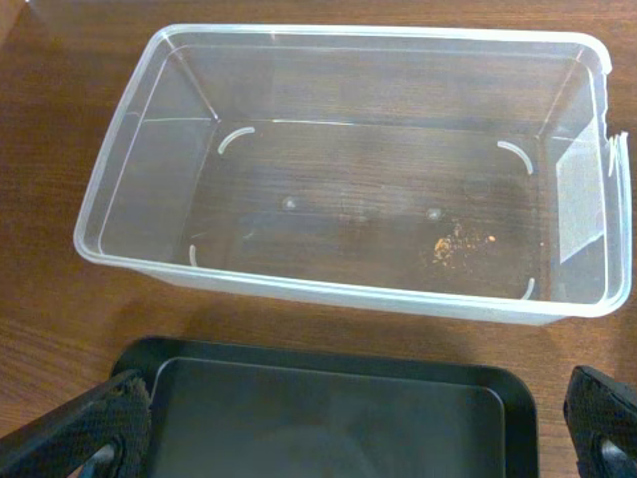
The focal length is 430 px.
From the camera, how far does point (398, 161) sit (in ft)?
1.184

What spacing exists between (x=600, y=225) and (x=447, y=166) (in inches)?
5.59

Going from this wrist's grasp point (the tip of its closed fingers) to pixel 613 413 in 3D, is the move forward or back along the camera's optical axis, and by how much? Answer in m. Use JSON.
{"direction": "back", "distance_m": 0.022}

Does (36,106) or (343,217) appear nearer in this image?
(343,217)

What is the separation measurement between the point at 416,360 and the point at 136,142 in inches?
9.68

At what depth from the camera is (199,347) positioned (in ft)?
1.061

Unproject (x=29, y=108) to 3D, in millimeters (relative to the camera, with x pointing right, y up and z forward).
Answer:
(-293, 134, 469)

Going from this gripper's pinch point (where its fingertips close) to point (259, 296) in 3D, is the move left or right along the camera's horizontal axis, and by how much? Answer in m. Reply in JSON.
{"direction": "left", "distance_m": 0.054}

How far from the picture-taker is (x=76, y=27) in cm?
50.5

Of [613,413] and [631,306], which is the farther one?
[631,306]

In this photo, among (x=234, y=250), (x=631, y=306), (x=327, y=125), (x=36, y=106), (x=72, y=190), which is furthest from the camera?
(x=36, y=106)

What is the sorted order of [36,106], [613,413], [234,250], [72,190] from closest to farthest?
[613,413], [234,250], [72,190], [36,106]

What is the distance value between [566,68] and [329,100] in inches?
7.18

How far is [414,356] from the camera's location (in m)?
0.301

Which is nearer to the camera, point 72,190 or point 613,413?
point 613,413

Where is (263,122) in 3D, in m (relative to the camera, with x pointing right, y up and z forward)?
(-0.049, 0.107, 0.403)

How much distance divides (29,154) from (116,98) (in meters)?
0.097

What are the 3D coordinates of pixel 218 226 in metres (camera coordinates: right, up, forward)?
(-0.083, 0.011, 0.372)

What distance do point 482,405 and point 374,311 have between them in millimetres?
98

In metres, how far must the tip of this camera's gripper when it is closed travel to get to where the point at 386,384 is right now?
0.216

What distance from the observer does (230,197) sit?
38.1 centimetres

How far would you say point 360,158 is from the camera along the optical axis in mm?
370

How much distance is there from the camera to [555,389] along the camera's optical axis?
0.274 metres

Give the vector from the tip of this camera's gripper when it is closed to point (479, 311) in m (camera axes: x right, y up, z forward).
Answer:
(0.086, -0.009, 0.151)

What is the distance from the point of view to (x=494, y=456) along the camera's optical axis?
26.7cm

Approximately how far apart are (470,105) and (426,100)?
3.5cm

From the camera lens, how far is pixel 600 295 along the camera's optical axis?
216mm
